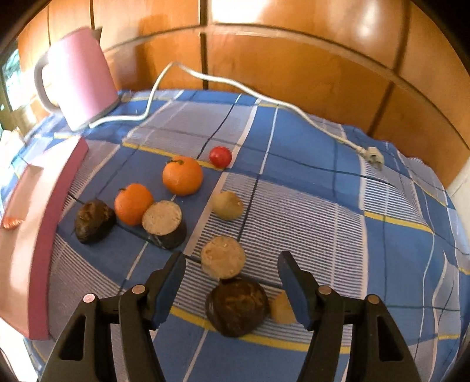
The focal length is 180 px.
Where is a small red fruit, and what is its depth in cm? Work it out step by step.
Pixel: (219, 155)
Edge pixels: (209, 157), (231, 157)
Span in the image = 231 - 209 = 22 px
Actual span ≈ 2.4 cm
Distance from the camera = focal length × actual span / span in the image = 180 × 2.4 / 22 = 19.6 cm
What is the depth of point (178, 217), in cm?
13.6
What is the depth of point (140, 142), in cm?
22.5
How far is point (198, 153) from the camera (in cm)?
21.4
